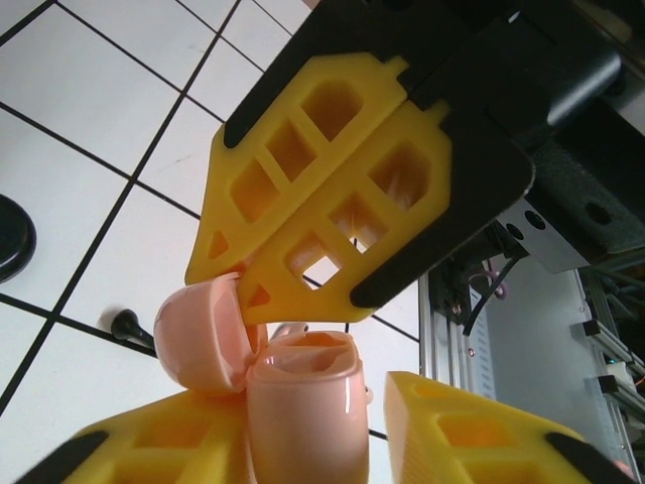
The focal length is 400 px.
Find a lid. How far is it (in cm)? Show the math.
Position in the image: (201, 333)
Endpoints: (194, 285), (227, 393)
Span in the image = √((227 − 194)² + (393 − 285)²) = 113 px
Physical span ≈ 2.0 cm
Depth = focal length × physical span ÷ span in the image = 400 × 2.0 ÷ 113 = 7.1 cm
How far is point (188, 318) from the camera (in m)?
0.07
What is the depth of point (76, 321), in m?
0.21
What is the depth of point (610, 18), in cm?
6.9
